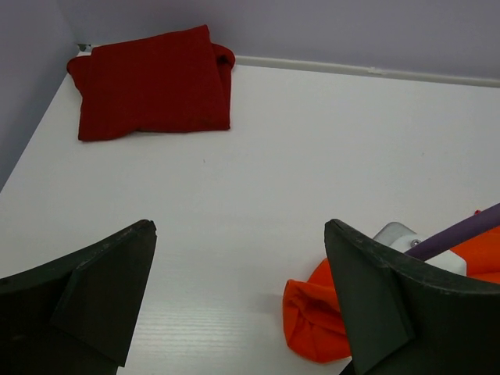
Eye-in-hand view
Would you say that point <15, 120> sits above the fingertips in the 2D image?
Yes.
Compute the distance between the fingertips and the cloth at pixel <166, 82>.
17.3 inches.
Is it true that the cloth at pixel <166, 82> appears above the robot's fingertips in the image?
Yes.
